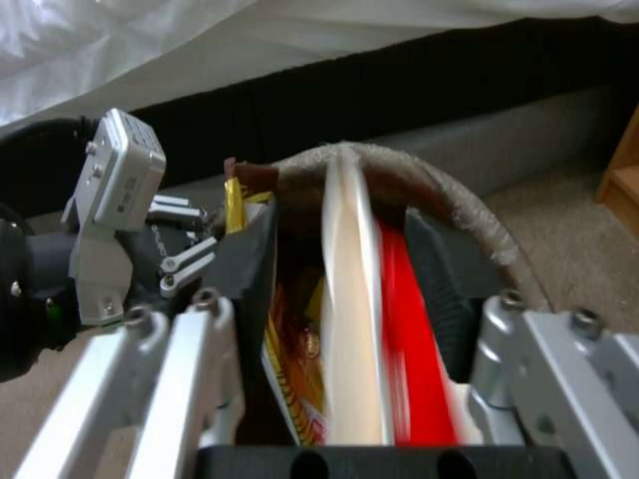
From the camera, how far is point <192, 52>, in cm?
roughly 37.6 centimeters

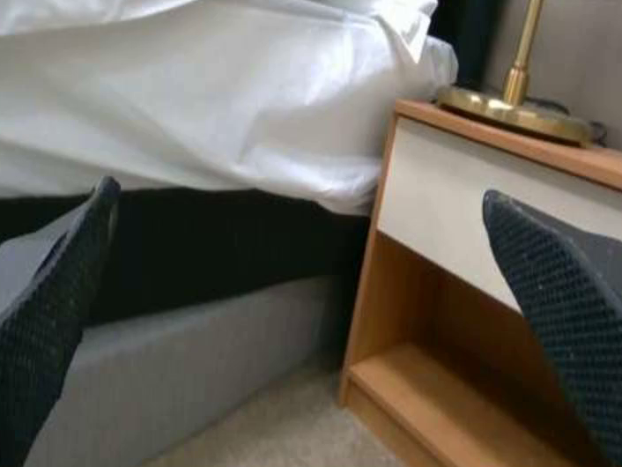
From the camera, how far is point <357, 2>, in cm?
roughly 73.7 centimeters

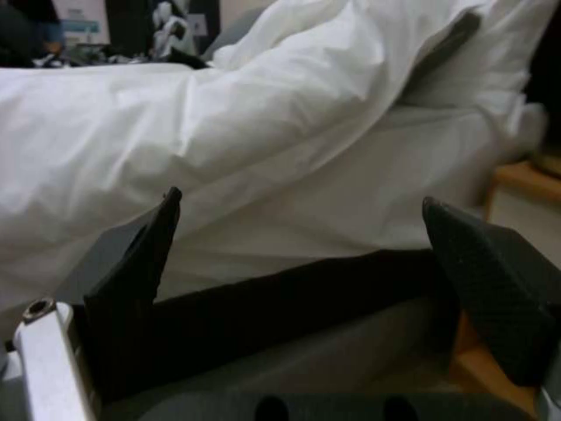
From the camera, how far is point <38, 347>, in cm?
roughly 6.3 centimeters

